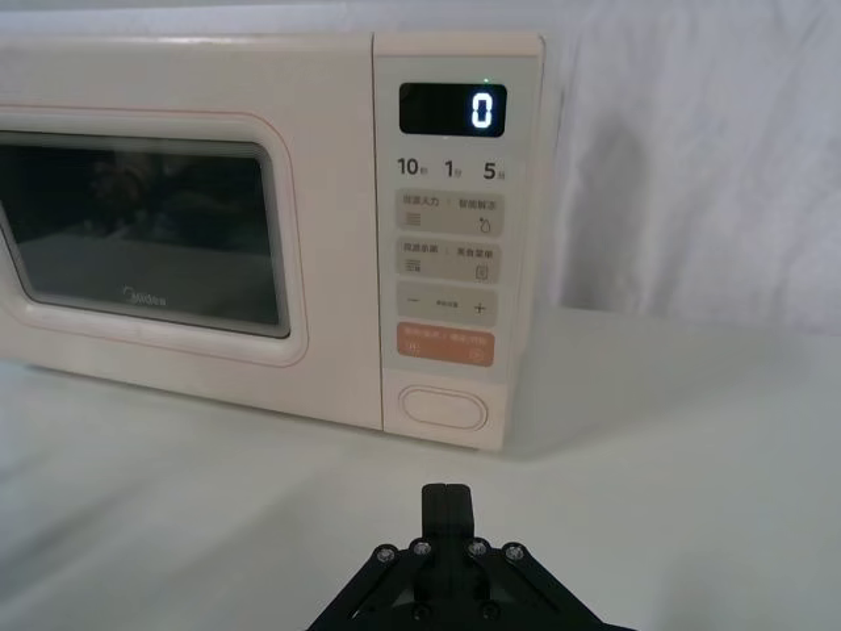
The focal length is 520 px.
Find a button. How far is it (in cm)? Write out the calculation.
Pixel: (436, 406)
Edges: (400, 400), (487, 414)
Size in pixels = √((487 − 400)² + (414 − 400)²) = 88 px
Physical size ≈ 5.7 cm
Distance from the camera = focal length × physical size ÷ size in pixels = 520 × 5.7 ÷ 88 = 33.7 cm
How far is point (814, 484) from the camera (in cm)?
33.4
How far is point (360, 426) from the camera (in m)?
0.361
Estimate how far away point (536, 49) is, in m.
0.235
